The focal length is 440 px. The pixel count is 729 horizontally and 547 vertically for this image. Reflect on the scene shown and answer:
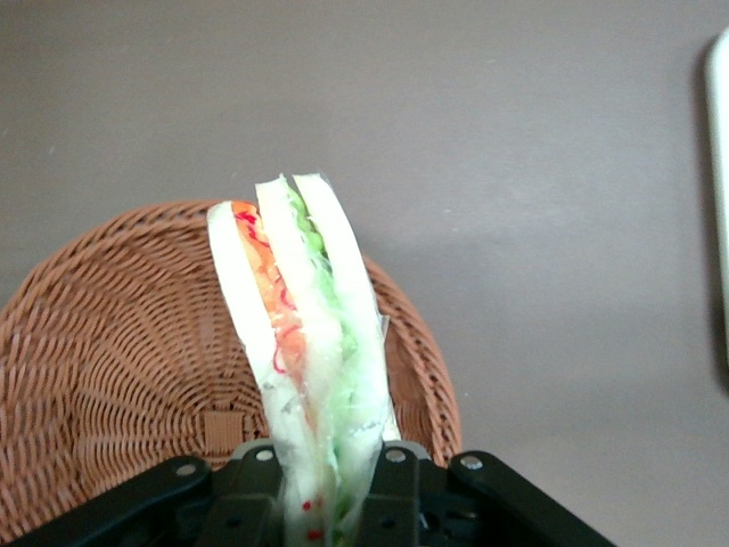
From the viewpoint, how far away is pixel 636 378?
1.000 ft

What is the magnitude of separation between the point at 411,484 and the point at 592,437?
257 mm

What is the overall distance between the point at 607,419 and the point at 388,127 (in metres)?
0.26

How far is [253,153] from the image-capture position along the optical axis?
310mm

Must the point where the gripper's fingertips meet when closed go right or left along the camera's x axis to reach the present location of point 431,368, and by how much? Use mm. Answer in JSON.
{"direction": "right", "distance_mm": 48}

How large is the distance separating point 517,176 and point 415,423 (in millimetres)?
181

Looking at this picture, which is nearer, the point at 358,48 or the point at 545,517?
the point at 545,517

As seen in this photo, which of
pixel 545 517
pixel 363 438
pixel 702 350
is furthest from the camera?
pixel 702 350

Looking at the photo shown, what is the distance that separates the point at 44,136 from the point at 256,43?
165 millimetres

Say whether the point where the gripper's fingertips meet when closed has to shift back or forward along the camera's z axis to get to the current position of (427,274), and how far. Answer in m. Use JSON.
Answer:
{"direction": "forward", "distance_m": 0.144}

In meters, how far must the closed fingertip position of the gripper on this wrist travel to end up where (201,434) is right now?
0.17

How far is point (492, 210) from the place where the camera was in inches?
12.12

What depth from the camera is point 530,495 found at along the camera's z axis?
100 mm

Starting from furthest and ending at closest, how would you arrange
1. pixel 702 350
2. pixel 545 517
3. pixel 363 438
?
1. pixel 702 350
2. pixel 363 438
3. pixel 545 517

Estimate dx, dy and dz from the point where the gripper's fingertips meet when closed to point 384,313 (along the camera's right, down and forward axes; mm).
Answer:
(22, -33, 85)

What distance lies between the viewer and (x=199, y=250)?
279mm

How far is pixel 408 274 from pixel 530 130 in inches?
5.20

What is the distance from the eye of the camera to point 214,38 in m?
0.31

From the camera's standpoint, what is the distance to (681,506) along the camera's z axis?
0.30 meters

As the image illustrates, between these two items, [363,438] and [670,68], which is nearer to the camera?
[363,438]

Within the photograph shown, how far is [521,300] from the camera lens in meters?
0.31

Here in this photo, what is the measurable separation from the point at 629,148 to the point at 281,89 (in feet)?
0.81

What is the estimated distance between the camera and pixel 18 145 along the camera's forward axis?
0.31 metres

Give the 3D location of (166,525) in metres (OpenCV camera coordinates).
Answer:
(-0.047, 0.058, 0.103)

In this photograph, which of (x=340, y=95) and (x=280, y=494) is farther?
(x=340, y=95)

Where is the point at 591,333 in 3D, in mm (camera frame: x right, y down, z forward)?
(156, 37, 306)

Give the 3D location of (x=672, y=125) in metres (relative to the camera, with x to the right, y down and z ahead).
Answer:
(0.213, -0.107, 0.307)
